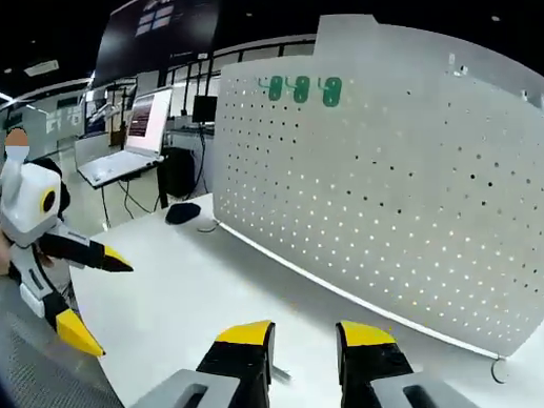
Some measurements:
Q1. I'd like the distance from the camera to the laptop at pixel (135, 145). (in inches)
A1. 29.3 inches.

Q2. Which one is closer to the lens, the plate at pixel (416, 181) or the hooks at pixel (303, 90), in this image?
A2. The plate.

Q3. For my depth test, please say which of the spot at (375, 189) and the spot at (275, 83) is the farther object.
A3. The spot at (275, 83).

